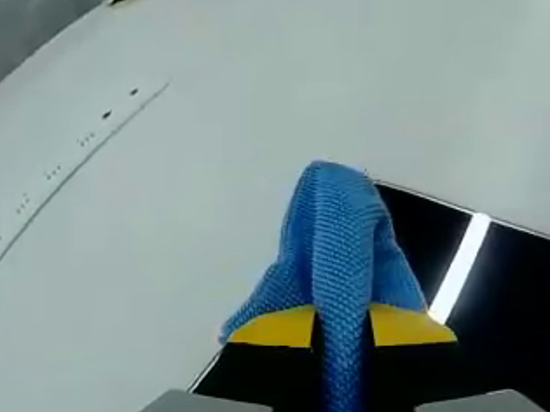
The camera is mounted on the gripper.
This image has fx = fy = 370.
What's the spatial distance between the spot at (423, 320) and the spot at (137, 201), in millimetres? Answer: Around 184mm, point to point.
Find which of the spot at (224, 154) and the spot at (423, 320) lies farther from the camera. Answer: The spot at (224, 154).
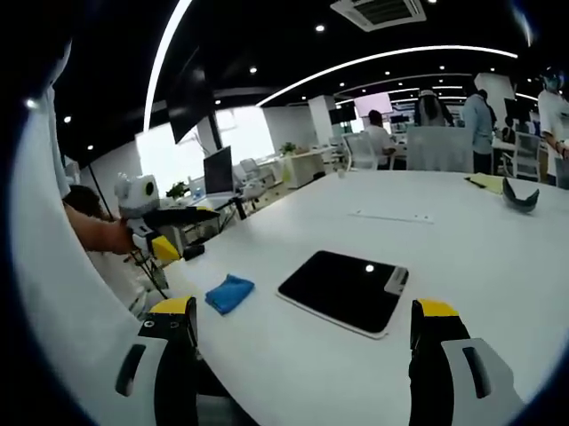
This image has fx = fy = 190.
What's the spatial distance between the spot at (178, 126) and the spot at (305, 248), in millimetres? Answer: Around 1009mm, point to point.
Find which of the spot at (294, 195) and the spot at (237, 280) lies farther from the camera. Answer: The spot at (294, 195).
